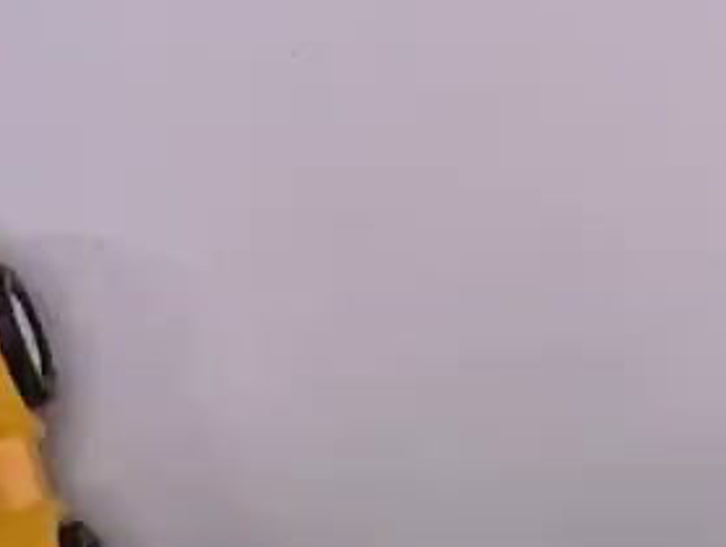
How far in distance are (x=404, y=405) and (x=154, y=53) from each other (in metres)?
0.091

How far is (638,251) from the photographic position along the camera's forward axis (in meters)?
0.217

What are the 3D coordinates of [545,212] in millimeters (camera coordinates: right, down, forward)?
(39, -13, 217)

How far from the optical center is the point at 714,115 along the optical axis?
0.740 feet

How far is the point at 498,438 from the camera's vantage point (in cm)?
20.5

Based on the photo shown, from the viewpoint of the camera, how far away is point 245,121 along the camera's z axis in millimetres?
218

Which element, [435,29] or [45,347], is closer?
[45,347]

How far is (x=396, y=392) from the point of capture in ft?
0.678

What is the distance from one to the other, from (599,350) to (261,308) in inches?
2.76

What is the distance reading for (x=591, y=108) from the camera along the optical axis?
0.224m

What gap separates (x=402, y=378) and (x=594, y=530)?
4.9 centimetres

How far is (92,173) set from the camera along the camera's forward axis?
214 mm

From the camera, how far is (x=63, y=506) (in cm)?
17.9

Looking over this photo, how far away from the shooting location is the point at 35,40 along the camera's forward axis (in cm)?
22.0

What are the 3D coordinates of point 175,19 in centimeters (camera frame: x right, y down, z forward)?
(-4.0, -5.5, 22.3)

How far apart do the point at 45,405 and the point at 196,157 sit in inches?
2.25

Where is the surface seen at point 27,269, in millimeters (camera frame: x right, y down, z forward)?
(-66, -1, 208)

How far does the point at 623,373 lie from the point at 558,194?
0.041 m

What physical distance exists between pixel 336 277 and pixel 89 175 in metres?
0.054
